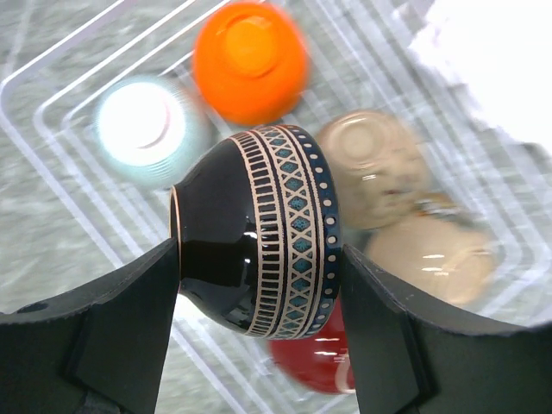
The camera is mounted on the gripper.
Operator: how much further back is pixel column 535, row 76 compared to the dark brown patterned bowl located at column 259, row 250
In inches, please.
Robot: 9 in
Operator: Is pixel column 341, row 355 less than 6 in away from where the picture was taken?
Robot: no
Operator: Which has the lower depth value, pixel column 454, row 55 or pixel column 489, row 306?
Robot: pixel column 454, row 55
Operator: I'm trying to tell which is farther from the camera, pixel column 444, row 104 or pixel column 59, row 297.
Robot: pixel column 444, row 104
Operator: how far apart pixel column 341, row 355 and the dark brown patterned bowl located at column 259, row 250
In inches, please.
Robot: 7 in
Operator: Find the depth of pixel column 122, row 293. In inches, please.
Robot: 4 in
